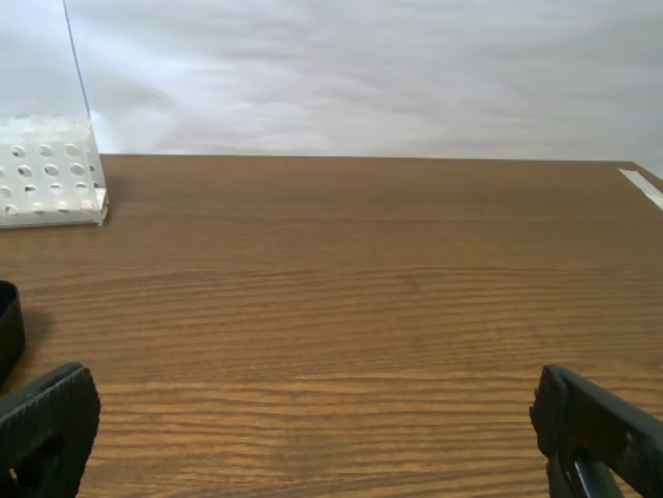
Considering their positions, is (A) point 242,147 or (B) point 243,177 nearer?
(B) point 243,177

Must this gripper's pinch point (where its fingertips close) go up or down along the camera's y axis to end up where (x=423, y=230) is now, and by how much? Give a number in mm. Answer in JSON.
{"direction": "up", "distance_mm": 49}

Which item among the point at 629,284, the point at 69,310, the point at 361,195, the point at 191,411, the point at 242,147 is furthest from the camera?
the point at 242,147

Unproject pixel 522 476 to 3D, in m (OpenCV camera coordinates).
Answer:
(0.109, 0.129, 0.257)

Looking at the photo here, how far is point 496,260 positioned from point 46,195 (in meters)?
0.429

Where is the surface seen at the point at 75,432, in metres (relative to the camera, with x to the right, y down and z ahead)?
(-0.051, 0.037, 0.087)

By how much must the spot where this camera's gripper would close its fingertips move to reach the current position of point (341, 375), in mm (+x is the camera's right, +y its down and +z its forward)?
(10, 56, 210)

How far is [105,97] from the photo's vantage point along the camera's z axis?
0.545 m

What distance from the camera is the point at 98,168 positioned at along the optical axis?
1.408 ft

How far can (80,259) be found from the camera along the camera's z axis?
0.390 metres

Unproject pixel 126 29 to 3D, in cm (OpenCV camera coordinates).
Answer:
(-23.5, -25.1, 50.8)

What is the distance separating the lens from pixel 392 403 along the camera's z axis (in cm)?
29.1

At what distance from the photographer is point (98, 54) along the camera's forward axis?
518mm

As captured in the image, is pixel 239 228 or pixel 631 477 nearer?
pixel 631 477

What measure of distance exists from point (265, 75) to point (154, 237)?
257 millimetres

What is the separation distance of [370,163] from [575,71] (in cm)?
29.7

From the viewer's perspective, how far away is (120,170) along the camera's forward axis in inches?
21.36

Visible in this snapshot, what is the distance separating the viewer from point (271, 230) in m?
0.455

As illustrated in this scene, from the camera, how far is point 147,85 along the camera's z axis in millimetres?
544

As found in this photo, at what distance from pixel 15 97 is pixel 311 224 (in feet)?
1.309

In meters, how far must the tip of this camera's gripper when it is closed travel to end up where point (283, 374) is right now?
0.216

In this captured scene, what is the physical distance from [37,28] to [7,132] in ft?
0.600

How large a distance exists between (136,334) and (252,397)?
0.104 metres

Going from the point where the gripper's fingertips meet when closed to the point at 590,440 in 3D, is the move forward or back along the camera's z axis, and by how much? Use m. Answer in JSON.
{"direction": "back", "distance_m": 0.019}

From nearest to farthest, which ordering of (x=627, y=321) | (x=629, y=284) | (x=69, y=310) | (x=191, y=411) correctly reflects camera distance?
(x=191, y=411) < (x=69, y=310) < (x=627, y=321) < (x=629, y=284)

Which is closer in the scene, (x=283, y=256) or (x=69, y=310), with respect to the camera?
(x=69, y=310)

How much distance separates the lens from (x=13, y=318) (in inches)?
10.94
